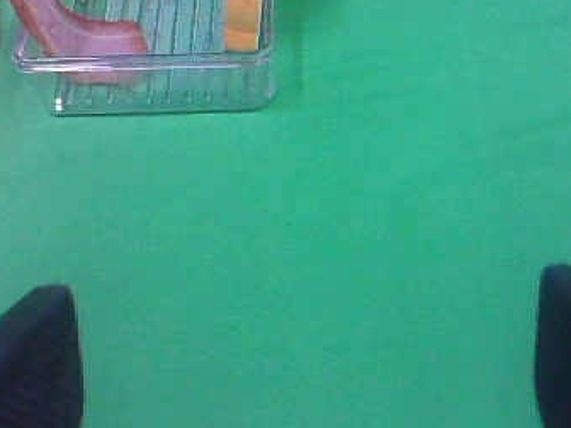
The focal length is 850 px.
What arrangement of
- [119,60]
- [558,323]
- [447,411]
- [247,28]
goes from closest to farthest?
[558,323] < [447,411] < [119,60] < [247,28]

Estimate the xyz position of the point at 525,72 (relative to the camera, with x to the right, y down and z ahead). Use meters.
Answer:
(0.136, -0.080, 0.472)

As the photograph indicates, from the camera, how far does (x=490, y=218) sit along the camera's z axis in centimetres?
41.9

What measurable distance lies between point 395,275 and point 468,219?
0.160 ft

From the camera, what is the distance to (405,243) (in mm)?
413

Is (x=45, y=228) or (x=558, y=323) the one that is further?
(x=45, y=228)

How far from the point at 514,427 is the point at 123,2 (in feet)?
1.079

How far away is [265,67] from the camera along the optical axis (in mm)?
446

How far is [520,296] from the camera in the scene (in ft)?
1.295

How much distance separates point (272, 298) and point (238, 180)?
0.070 meters

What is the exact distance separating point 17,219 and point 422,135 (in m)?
0.212

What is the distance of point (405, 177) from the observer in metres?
0.434

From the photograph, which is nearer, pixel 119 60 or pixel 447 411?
pixel 447 411

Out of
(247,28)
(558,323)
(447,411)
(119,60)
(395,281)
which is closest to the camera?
(558,323)

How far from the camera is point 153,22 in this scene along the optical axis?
504mm

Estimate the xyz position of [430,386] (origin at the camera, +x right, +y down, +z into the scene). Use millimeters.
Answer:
(62, 72, 373)

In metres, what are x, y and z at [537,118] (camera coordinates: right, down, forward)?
(0.136, -0.052, 0.453)

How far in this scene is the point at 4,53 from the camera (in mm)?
493

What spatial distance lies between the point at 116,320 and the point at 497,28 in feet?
0.897

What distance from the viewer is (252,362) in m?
0.382

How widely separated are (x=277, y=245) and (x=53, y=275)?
0.107 m

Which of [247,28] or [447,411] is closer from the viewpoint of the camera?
[447,411]

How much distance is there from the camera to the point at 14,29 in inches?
19.85
